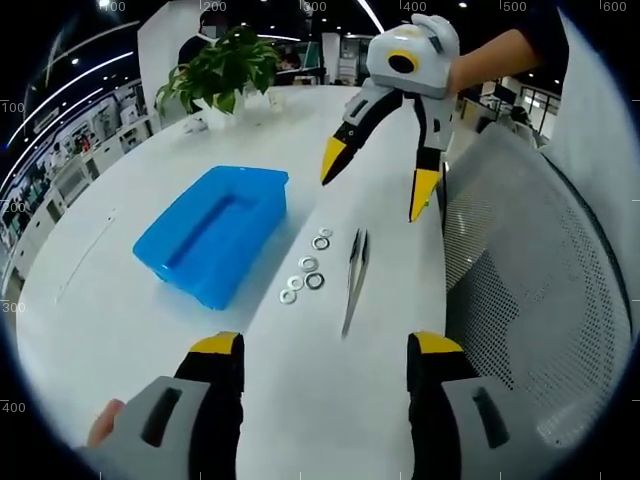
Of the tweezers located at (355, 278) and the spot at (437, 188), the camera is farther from the spot at (437, 188).
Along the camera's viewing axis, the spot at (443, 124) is 149 millimetres out.
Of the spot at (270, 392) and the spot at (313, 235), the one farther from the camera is the spot at (313, 235).
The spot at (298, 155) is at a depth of 384 millimetres.
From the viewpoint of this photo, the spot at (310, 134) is 470 millimetres away.
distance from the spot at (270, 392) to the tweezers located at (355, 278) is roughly 129 millimetres
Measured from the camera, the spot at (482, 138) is 234 millimetres away.
